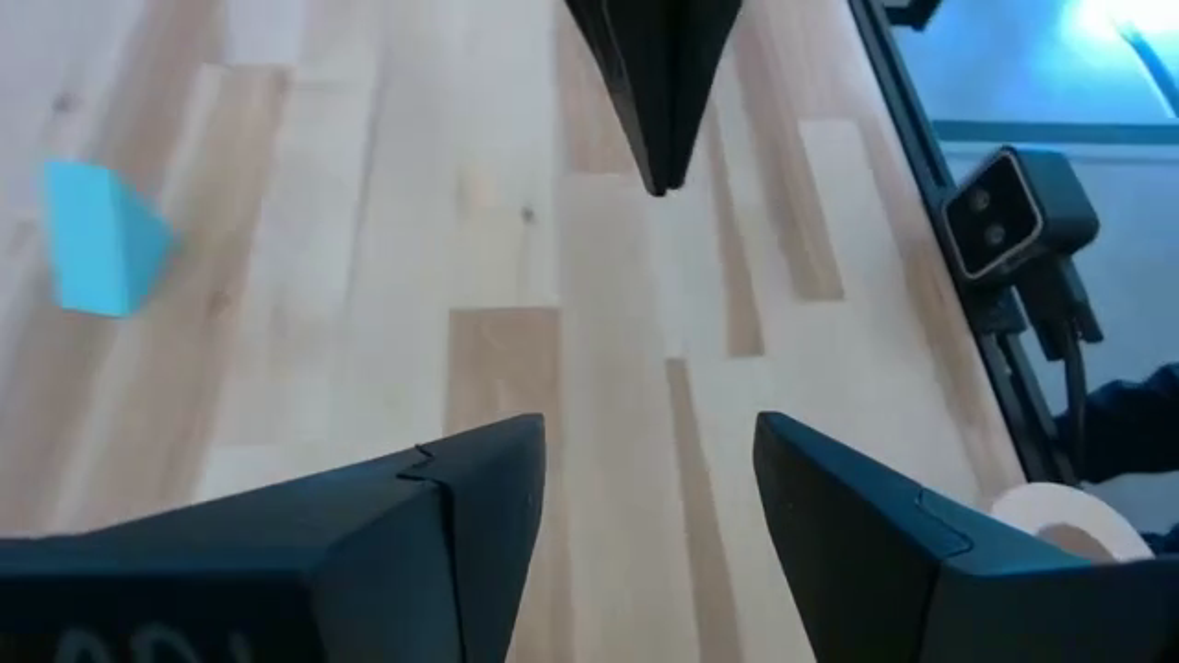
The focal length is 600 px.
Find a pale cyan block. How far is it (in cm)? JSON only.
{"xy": [107, 232], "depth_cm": 23.0}
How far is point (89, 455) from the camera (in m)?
0.216
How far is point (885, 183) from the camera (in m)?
0.305
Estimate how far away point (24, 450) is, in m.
0.215
